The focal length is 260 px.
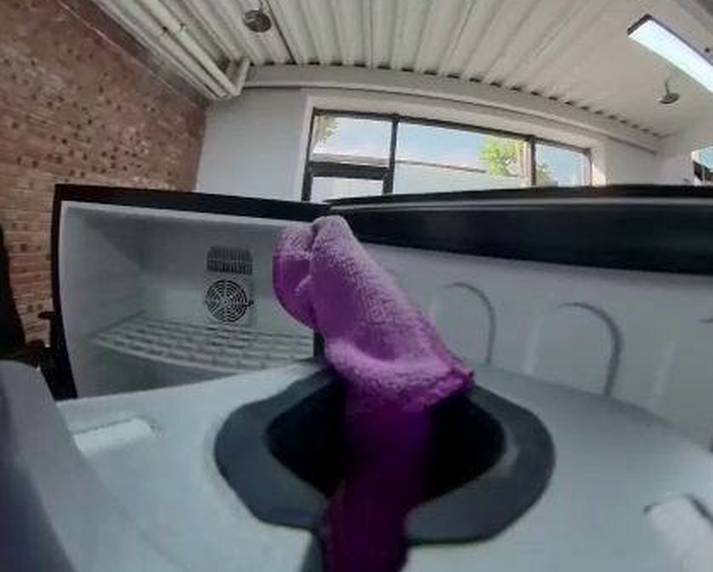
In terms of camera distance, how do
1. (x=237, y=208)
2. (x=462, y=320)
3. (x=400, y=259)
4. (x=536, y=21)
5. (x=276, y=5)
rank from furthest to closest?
(x=276, y=5) > (x=536, y=21) > (x=237, y=208) > (x=400, y=259) > (x=462, y=320)

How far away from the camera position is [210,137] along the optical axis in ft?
7.449

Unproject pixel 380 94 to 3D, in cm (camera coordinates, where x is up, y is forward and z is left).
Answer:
(184.6, 205.0, -19.1)

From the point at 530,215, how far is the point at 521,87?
2.926 m

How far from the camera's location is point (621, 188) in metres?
0.062

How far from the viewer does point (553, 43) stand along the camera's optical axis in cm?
103.7

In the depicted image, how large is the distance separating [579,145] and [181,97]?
14.472 feet

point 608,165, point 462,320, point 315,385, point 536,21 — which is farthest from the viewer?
point 608,165

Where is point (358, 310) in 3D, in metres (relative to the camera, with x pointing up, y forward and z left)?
(-0.009, 0.097, -0.001)

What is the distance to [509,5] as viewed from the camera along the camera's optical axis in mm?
852

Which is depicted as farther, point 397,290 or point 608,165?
point 608,165

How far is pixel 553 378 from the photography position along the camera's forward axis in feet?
0.318

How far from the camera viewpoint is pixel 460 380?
0.078m

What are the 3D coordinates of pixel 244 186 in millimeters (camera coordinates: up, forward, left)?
(954, 2387, 1156)

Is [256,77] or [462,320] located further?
[256,77]

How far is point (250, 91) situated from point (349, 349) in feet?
10.118

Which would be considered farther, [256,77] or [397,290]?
[256,77]

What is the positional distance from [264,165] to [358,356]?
8.863ft

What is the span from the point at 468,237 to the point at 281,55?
2.812 meters

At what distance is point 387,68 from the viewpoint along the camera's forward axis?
6.156 ft

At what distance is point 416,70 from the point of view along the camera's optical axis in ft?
5.992

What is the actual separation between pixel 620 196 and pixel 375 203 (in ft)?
0.450

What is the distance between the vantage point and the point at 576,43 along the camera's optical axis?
0.941 metres
